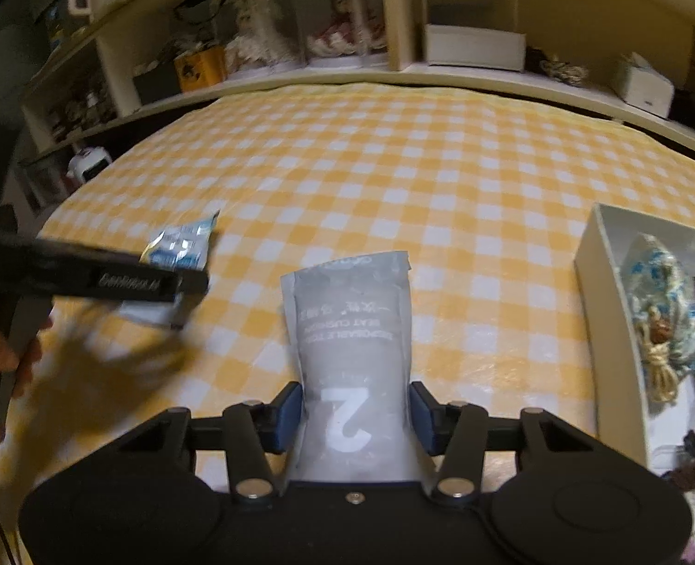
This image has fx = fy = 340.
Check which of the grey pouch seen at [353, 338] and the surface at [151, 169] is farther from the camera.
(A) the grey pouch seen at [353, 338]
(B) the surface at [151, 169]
B
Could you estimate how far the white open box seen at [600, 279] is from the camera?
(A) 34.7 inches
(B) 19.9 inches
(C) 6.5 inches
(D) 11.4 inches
C
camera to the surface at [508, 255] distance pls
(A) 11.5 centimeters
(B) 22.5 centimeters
B
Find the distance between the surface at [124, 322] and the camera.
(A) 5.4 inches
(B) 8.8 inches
B
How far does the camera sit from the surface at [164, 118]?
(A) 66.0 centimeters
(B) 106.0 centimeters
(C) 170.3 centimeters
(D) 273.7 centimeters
A
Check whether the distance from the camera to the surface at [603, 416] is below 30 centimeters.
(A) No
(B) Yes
B
